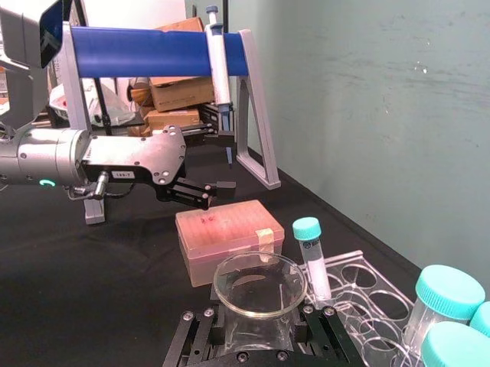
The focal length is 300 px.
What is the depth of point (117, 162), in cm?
28.3
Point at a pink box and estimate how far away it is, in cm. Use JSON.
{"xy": [215, 233], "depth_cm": 34.7}
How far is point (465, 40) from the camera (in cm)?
60.3
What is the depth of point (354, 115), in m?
0.910
